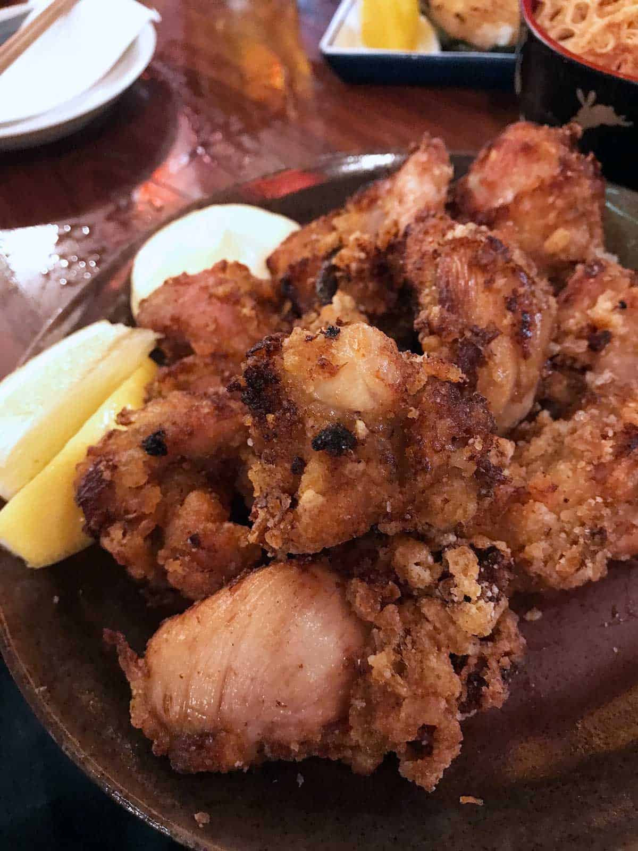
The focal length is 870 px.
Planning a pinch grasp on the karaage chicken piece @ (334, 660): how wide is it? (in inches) 1.6 inches
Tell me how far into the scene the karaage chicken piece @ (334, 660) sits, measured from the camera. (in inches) 6.3 inches
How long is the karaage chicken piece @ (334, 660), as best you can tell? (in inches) 2.8 inches
